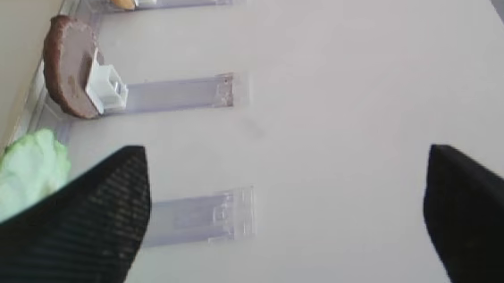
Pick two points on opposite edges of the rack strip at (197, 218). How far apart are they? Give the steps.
Physical size ~ 3.4 cm
Edge pixels: (195, 198), (201, 241)
Size in the image = sqrt((201 - 195)**2 + (241 - 198)**2) = 43 px
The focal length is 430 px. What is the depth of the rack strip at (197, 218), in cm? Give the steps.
Distance = focal length * physical size / size in the image = 430 * 3.4 / 43 = 34.0 cm
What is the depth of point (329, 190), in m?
0.352
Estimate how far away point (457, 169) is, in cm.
10.2
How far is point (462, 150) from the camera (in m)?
0.373
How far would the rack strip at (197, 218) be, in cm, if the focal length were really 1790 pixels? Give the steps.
Distance = focal length * physical size / size in the image = 1790 * 3.4 / 43 = 141.5 cm
